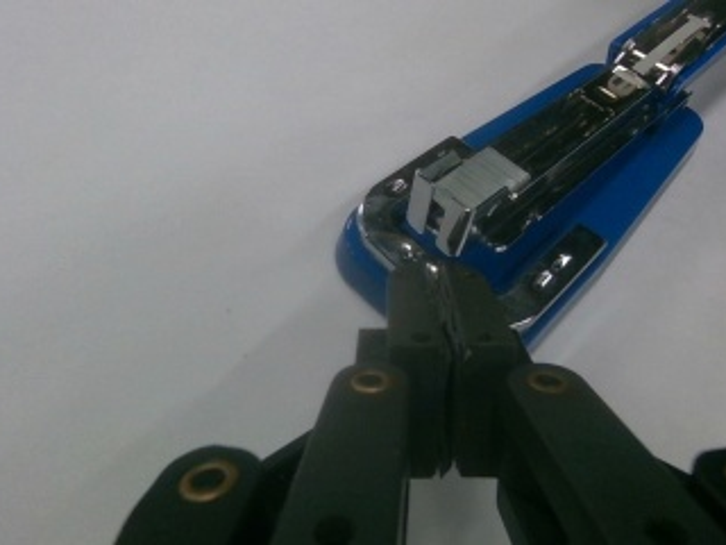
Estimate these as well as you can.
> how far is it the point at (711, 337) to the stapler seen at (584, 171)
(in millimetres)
roughly 57 mm
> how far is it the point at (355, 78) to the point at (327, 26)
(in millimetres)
roughly 36 mm
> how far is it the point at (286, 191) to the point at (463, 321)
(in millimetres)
roughly 86 mm
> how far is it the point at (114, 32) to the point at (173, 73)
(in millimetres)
roughly 35 mm
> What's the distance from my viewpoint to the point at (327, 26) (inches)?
That's 8 in.
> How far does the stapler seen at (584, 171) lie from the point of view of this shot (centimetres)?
About 12 cm.
